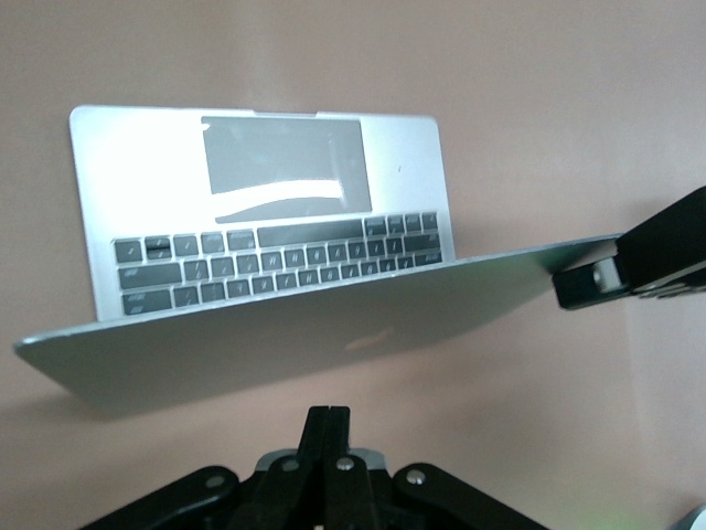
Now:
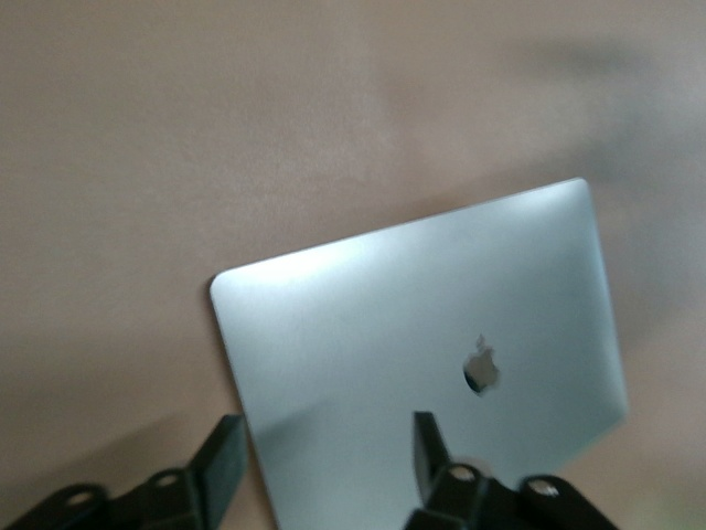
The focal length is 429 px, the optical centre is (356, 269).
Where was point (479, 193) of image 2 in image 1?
[331, 102]
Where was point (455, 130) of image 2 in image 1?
[314, 49]
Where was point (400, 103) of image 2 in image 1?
[265, 19]
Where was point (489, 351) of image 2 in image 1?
hidden
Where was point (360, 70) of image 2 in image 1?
out of view
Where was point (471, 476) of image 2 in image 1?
on the gripper
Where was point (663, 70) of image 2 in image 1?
[540, 46]
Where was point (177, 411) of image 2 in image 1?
[38, 193]
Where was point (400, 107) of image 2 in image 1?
[265, 22]
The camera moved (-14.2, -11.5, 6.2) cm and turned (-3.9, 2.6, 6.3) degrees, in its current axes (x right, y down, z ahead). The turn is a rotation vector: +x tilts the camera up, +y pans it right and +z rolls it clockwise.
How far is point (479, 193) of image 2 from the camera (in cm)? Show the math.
In image 1: (331, 102)
Lens distortion: small
With the camera's turn undone = (331, 102) rotated by (3.9, -2.6, -6.3) degrees = (290, 72)
Parallax in x = 290 - 479 = -189 px
Pixels from centre = 290 - 356 = -66 px
Depth = (focal length · move right - pixels from centre · move ahead) / parallax = (429 · (-14.2) - (-66) · 6.2) / (-189) = (-6091.8 - (-409.2)) / (-189) = -5682.6 / (-189) = 30.1 cm
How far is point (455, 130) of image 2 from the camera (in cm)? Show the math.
In image 1: (314, 49)
Lens distortion: small
With the camera's turn undone = (314, 49) rotated by (3.9, -2.6, -6.3) degrees = (266, 16)
Parallax in x = 266 - 455 = -189 px
Pixels from centre = 266 - 356 = -90 px
Depth = (focal length · move right - pixels from centre · move ahead) / parallax = (429 · (-14.2) - (-90) · 6.2) / (-189) = (-6091.8 - (-558)) / (-189) = -5533.8 / (-189) = 29.3 cm
